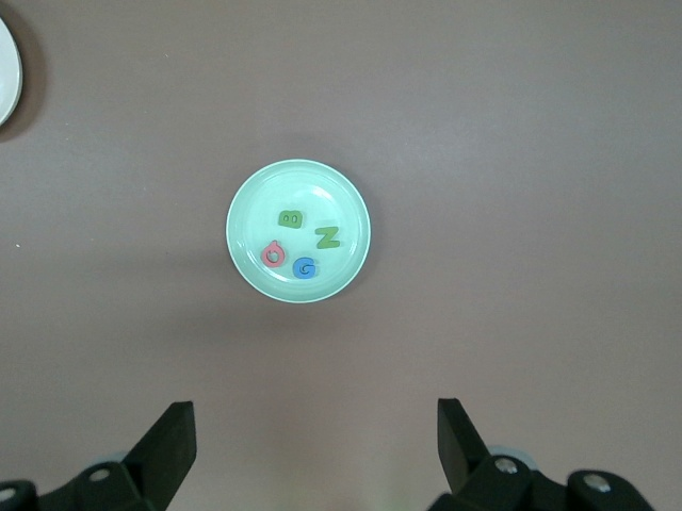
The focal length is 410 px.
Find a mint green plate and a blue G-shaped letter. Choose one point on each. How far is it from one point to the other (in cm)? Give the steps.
Mint green plate: at (296, 231), depth ≈ 58.9 cm
Blue G-shaped letter: at (304, 266), depth ≈ 59.2 cm
Difference in the image plane ≈ 5.1 cm
Depth difference = 59.2 - 58.9 = 0.3 cm
Distance = √(difference in the image plane² + depth difference²) = √(5.1² + 0.3²) = 5.1 cm
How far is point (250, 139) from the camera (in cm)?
57.3
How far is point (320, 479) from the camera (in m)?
0.65
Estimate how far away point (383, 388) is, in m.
0.62
